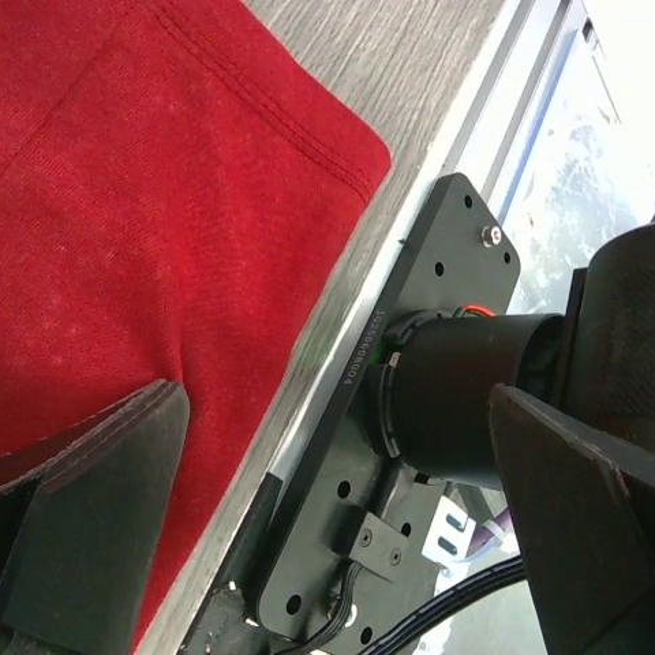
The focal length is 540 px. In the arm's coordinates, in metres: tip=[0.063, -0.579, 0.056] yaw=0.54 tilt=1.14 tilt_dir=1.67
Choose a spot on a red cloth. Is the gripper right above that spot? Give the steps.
Red cloth: pixel (142, 191)
Spot straight below the gripper: (269, 393)
Gap right in the picture ≈ -0.044 m
Gap up in the picture ≈ 0.055 m
Picture right, in the arm's axes = (cos(yaw), sin(yaw)) = (cos(0.54), sin(0.54)) = (0.858, 0.514)
Picture up, in the arm's axes = (-sin(yaw), cos(yaw)) = (-0.514, 0.858)
Move = gap right · picture right + gap up · picture up = -0.044 · (0.858, 0.514) + 0.055 · (-0.514, 0.858) = (-0.066, 0.025) m
New position = tip + move = (0.063, -0.579) + (-0.066, 0.025) = (-0.003, -0.554) m
Length of the move = √((-0.066)² + 0.025²) = 0.071 m
Lined up (within 0.02 m)? 0.071 ≥ 0.02, so no
